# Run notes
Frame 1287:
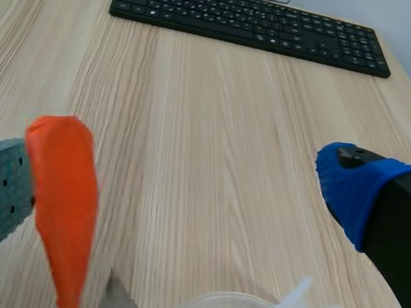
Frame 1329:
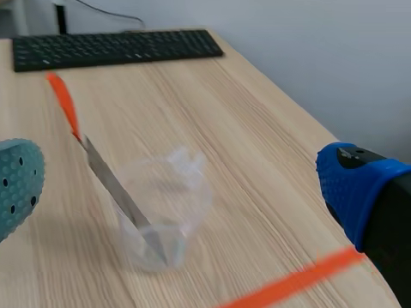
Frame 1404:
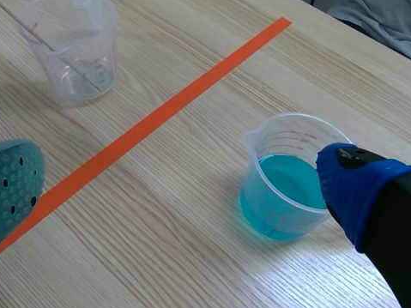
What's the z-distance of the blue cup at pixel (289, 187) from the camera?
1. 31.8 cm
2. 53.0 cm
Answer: 1. 31.8 cm
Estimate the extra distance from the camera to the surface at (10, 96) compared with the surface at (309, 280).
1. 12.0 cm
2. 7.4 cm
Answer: 2. 7.4 cm
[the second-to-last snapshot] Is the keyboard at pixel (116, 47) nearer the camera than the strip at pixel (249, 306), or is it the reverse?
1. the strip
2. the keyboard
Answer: 1. the strip
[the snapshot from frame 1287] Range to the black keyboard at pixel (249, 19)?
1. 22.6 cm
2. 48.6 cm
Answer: 2. 48.6 cm
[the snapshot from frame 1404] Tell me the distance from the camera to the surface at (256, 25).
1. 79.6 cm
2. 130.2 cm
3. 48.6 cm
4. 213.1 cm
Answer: 3. 48.6 cm
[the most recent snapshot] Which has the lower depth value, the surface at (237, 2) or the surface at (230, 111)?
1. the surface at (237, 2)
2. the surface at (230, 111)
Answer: 2. the surface at (230, 111)
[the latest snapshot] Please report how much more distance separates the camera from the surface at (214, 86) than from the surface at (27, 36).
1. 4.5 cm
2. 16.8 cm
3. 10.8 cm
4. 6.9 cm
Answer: 3. 10.8 cm
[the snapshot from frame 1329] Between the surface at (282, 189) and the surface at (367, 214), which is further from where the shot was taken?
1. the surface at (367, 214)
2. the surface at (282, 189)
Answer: 2. the surface at (282, 189)
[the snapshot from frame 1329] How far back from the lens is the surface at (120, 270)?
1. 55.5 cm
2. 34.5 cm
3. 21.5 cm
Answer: 2. 34.5 cm
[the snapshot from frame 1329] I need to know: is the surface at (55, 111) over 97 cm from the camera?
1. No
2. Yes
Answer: 1. No
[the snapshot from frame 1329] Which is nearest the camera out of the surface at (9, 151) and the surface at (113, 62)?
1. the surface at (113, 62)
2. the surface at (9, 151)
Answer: 2. the surface at (9, 151)
